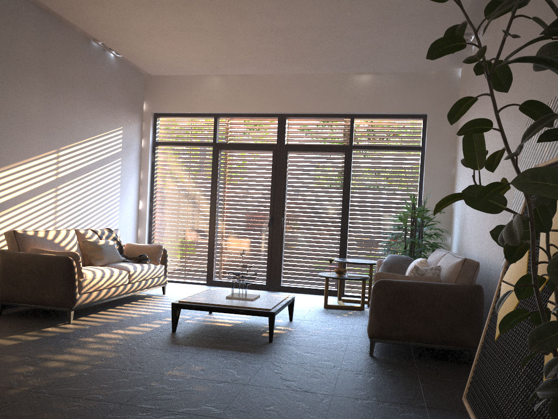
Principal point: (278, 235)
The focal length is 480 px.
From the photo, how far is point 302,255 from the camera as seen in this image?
7937 millimetres

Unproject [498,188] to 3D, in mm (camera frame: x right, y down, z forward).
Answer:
(845, -183, 1855)

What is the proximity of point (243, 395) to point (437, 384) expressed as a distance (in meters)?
1.48

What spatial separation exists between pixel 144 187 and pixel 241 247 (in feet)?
6.49

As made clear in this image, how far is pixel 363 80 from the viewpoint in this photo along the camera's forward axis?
751cm

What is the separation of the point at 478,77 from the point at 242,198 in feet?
13.2

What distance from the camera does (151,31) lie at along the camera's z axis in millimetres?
5992

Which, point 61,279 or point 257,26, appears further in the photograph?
point 257,26

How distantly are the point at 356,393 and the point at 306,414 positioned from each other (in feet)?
1.83

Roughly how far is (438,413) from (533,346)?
6.17 feet

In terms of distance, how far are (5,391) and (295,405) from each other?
1.81m

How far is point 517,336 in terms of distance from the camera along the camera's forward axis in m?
2.59

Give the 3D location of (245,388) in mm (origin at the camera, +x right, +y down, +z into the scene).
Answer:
(-229, 1036, 3290)

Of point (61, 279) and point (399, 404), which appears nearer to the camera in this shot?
point (399, 404)

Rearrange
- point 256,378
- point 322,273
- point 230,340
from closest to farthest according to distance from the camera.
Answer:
point 256,378, point 230,340, point 322,273

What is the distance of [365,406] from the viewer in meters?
3.08

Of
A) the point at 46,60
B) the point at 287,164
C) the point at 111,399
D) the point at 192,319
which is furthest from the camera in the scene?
the point at 287,164

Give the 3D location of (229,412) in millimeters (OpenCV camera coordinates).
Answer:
(-293, 1045, 2866)

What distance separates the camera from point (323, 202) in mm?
7850

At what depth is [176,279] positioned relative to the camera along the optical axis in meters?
8.40

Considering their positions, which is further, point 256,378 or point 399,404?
point 256,378

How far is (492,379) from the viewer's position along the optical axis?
2803 mm

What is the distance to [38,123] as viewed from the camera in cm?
581
